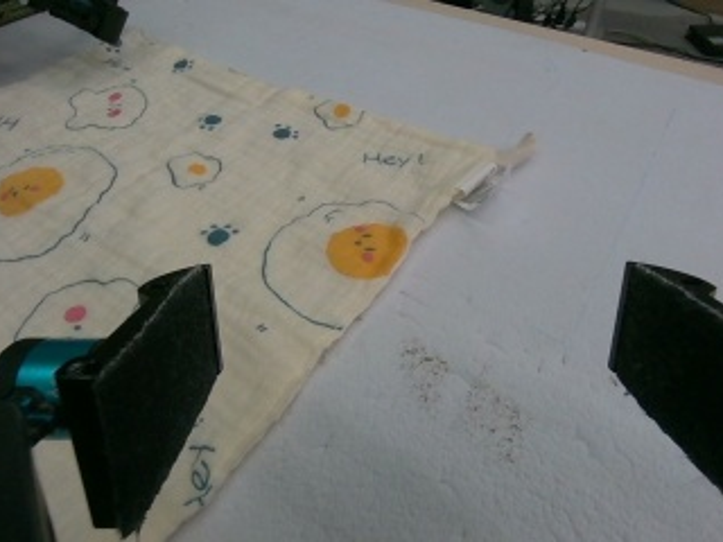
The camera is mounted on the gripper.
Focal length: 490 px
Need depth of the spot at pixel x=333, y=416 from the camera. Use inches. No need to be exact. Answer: 6 inches
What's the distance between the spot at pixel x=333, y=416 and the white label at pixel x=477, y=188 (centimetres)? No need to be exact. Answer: 14 centimetres
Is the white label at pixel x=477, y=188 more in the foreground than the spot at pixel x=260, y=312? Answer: nope
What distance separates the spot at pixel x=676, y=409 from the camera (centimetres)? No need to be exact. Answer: 8 centimetres
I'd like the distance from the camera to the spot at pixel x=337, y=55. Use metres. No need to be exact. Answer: 0.35 metres
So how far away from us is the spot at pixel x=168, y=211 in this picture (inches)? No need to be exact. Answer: 9 inches
